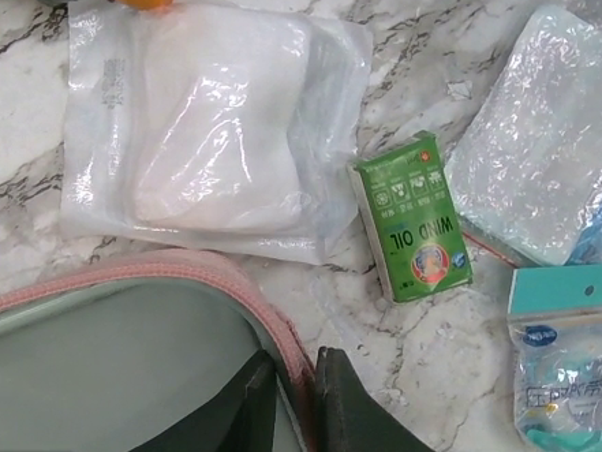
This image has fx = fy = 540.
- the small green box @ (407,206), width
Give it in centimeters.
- About 3.4 cm
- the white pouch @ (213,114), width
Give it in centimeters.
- About 10.7 cm
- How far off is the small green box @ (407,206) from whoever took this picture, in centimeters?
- About 19.8 cm
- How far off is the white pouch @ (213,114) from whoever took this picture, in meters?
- About 0.178 m
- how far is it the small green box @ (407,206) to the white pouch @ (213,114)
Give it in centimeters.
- About 7.6 cm
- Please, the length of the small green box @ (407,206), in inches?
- About 2.2 in
